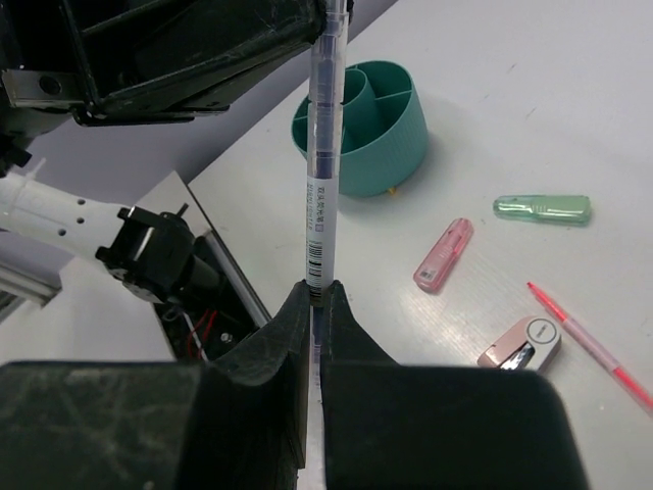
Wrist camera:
From the viewpoint, the spot at 420,169 is farther than the spot at 434,300 by approximately 9 centimetres.
Along the camera's viewing axis, the spot at 296,348 is 9 centimetres out.
In this image, the depth of the spot at 294,87 is roughly 73 centimetres.
The actual distance between the spot at 450,31 and the spot at 434,300 is close to 43 centimetres.
The spot at 450,31 appears at a camera distance of 59 centimetres.
Judging by eye, the spot at 245,19 is 11 centimetres from the camera.
In camera coordinates, the spot at 338,296 has a depth of 13 centimetres.
The distance separating the spot at 420,169 and the spot at 338,296 is roughly 38 centimetres.
